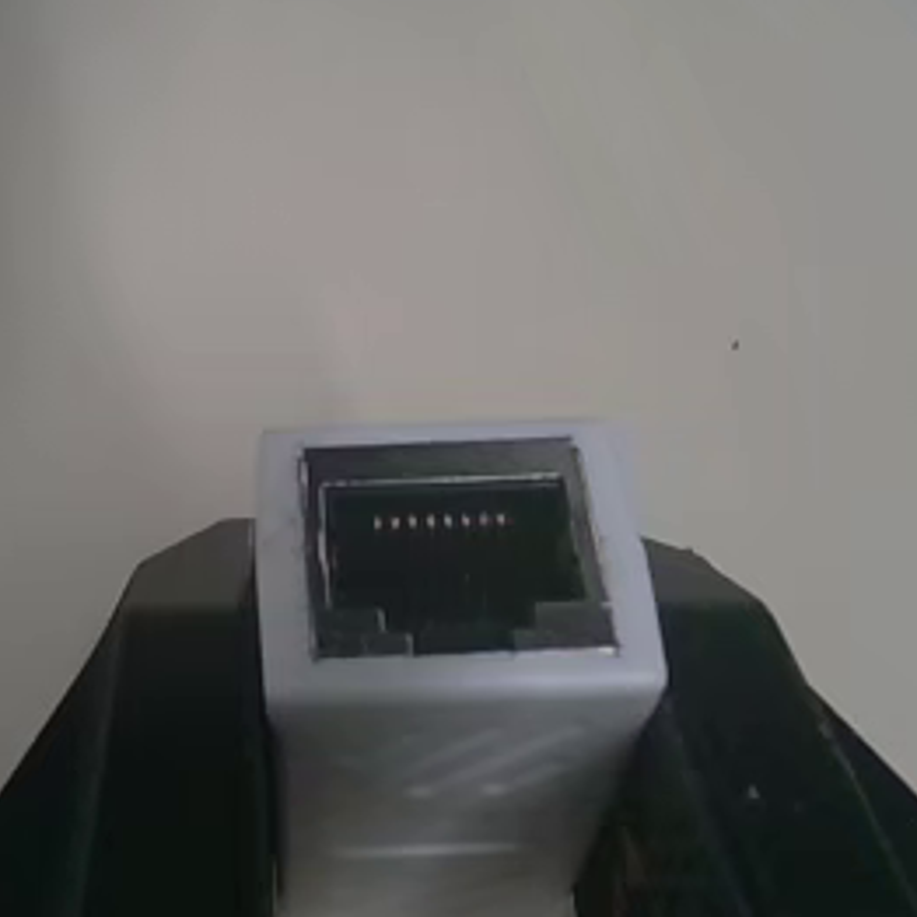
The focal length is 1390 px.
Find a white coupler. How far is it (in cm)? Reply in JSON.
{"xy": [439, 684], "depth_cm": 7.0}
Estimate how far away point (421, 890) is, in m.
0.09
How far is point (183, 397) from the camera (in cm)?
11.6
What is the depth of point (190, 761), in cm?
6.6
